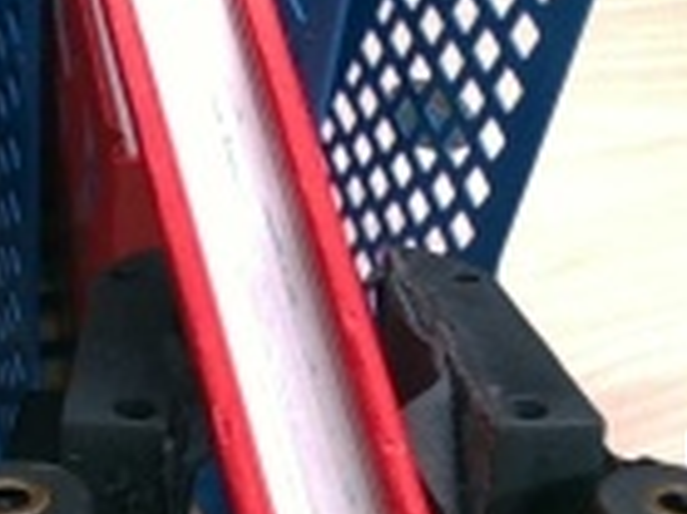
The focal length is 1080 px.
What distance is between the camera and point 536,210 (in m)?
0.564

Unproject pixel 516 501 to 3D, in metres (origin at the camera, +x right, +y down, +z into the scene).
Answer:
(0.013, 0.018, 0.082)

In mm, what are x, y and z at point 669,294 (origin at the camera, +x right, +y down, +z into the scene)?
(159, 19, 560)

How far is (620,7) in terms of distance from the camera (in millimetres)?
679

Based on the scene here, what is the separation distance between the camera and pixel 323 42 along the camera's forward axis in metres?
0.299

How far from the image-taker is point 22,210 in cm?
29.7

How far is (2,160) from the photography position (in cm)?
31.9

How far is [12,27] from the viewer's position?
0.910ft

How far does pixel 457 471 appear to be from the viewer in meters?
0.087

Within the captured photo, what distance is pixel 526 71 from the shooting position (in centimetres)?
35.6

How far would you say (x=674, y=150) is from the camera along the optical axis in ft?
2.039
